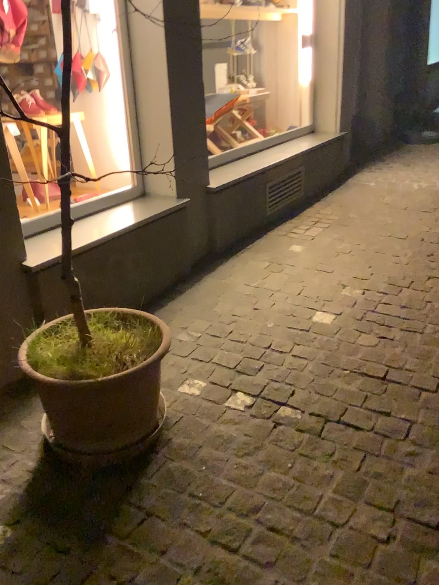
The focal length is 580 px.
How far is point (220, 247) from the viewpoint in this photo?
3.58 meters

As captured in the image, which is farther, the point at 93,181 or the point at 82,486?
the point at 93,181

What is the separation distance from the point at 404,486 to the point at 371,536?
0.75 ft

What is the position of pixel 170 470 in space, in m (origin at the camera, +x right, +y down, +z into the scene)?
(-0.16, 0.56, 1.87)

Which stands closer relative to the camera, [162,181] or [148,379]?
[148,379]

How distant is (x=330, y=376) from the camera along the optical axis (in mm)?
2333

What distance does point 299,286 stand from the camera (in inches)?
121

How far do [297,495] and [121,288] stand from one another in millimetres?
1369

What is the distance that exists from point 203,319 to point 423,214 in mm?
2117

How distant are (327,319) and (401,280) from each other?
0.63m

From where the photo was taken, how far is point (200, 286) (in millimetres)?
3129

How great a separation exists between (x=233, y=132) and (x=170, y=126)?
4.83 feet

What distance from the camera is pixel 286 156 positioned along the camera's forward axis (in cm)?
430

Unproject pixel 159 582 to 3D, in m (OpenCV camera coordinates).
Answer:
(-0.15, 0.73, 1.50)

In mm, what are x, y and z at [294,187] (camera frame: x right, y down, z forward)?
(562, -794, 4365)

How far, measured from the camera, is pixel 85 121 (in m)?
3.27

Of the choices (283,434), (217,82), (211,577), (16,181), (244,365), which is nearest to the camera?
(211,577)

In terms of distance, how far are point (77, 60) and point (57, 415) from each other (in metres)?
2.08

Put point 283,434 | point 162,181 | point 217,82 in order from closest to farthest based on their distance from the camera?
1. point 283,434
2. point 162,181
3. point 217,82

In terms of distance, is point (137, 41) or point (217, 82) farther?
point (217, 82)

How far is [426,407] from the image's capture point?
2.14 m

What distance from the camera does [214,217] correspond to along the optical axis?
347 centimetres

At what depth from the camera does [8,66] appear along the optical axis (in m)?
2.89
